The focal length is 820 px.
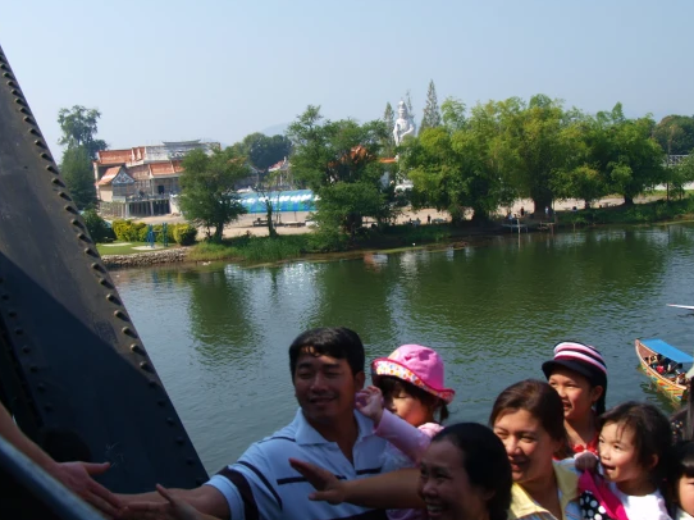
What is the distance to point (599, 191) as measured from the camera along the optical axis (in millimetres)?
46184

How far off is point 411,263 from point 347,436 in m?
33.4

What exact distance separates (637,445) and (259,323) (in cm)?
2430

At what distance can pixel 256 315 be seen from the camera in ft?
89.2

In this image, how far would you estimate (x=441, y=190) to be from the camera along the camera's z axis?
145 ft

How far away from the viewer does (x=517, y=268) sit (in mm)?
32481

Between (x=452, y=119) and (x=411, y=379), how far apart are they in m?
48.3

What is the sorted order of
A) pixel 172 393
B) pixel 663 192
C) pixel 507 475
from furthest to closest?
pixel 663 192
pixel 172 393
pixel 507 475

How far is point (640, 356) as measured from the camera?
1818 centimetres

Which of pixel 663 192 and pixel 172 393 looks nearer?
pixel 172 393

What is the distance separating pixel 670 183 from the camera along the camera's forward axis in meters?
49.2

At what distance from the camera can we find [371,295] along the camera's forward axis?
28665mm

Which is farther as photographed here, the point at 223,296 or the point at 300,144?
the point at 300,144

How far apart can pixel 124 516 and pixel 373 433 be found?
2.23 ft

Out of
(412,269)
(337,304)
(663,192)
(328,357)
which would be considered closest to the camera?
(328,357)

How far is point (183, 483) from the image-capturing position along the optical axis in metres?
1.99

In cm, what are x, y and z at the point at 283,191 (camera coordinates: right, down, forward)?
(-450, -486, 5832)

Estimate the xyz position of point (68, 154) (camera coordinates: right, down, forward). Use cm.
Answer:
(-2300, -873, 6761)

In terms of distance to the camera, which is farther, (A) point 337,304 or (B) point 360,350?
(A) point 337,304

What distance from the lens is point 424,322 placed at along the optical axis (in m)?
24.2

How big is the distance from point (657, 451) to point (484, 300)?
24850 millimetres

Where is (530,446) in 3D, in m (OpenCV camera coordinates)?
(0.46, 0.46, 2.05)

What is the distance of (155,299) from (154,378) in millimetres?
29753
